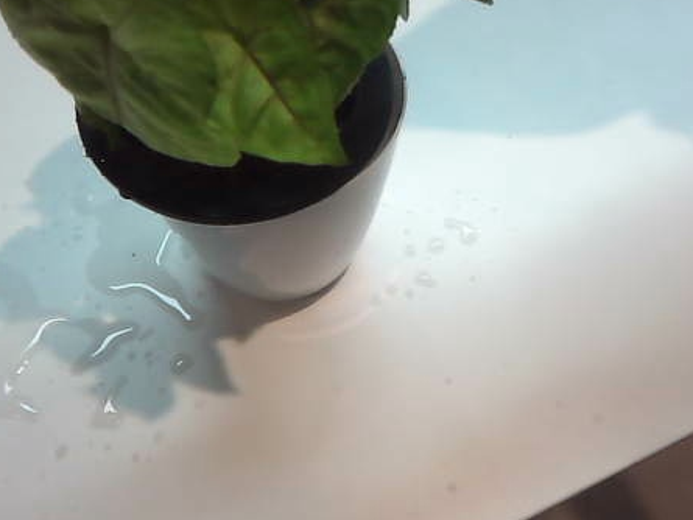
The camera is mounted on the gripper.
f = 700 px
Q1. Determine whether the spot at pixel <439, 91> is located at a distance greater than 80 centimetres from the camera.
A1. no

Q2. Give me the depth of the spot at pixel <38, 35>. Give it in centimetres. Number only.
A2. 17.8

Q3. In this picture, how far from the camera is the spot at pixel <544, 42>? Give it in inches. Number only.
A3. 19.8

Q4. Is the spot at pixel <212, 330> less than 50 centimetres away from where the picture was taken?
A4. yes

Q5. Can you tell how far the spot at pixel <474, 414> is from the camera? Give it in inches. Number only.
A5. 14.4

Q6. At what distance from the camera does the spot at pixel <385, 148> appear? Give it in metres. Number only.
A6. 0.293

